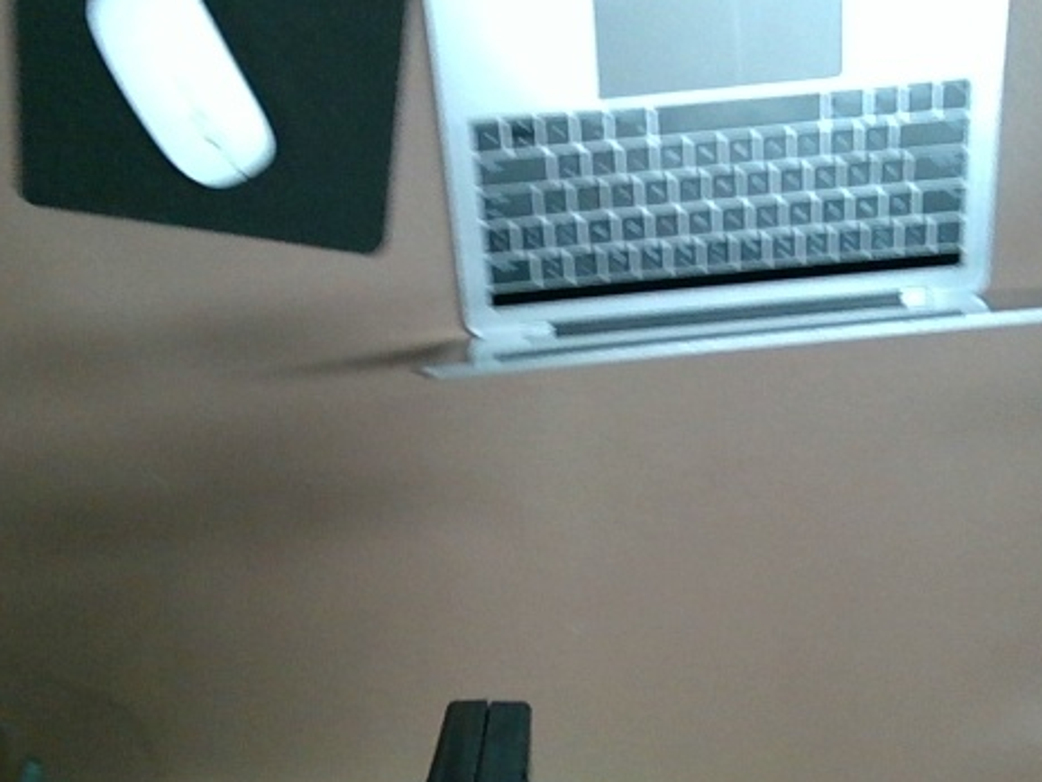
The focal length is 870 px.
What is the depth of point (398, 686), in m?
0.586
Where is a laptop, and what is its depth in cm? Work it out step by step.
Location: (719, 120)
Endpoints: (442, 152), (999, 99)
Size in the image = sqrt((999 - 442)**2 + (152 - 99)**2) = 560 px
Actual size ~ 30.5 cm
Depth = focal length * actual size / size in the image = 870 * 30.5 / 560 = 47.4 cm
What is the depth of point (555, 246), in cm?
49.1
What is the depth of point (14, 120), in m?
0.470
